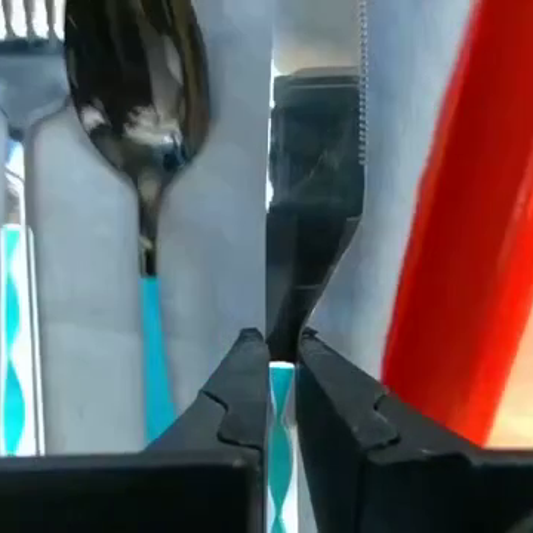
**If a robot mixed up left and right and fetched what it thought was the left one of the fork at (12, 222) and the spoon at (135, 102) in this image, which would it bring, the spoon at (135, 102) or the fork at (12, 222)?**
the spoon

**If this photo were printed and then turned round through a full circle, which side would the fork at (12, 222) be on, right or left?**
left

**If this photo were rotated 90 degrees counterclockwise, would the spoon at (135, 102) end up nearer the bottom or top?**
bottom

